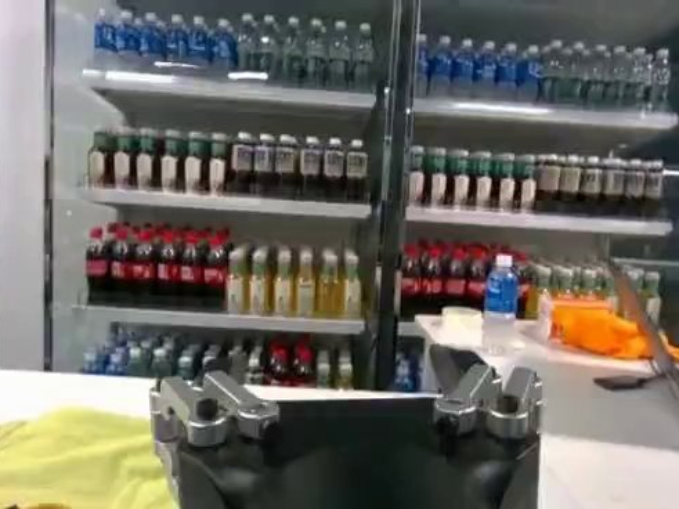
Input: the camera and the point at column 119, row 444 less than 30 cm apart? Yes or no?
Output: No
